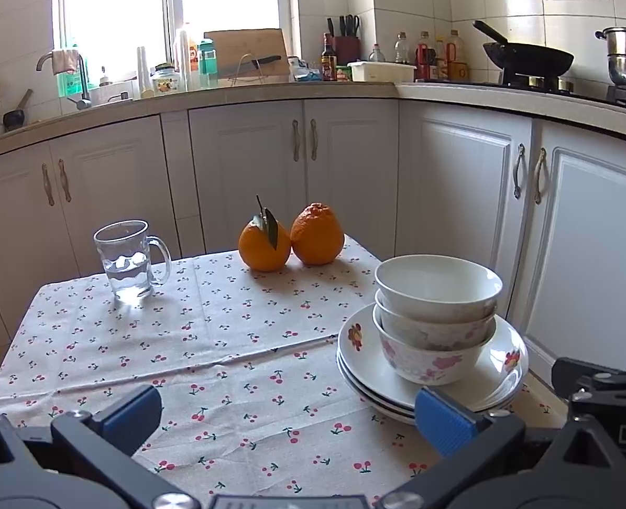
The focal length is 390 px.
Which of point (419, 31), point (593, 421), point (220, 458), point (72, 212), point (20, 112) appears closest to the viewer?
point (593, 421)

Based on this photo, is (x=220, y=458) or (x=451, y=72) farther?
(x=451, y=72)

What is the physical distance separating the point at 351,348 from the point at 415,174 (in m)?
1.12

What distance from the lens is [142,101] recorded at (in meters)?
1.02

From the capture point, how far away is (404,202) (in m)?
1.45

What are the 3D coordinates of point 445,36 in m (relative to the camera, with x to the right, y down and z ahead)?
(0.612, -1.009, 1.517)

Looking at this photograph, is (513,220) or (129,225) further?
(513,220)

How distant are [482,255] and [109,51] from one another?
166.0 cm

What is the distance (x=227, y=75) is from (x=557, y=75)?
1.22 meters

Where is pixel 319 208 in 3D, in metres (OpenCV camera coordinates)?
(0.009, -0.068, 0.572)

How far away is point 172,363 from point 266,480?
18.1 cm

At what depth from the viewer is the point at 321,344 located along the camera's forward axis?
0.41 metres

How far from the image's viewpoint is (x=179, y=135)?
3.704 feet

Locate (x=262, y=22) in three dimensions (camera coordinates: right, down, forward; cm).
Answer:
(-21.5, -108.3, 157.5)

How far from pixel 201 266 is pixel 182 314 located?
5.43 inches

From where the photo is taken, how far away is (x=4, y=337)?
1.10 metres

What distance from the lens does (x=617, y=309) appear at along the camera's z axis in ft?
2.20

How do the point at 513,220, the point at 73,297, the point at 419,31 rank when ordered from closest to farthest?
the point at 73,297
the point at 513,220
the point at 419,31

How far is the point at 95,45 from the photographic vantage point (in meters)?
1.34

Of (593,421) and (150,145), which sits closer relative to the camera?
(593,421)

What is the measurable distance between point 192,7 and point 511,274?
1644 mm

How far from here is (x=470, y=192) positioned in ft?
3.58

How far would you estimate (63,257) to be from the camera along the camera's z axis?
1.11 metres
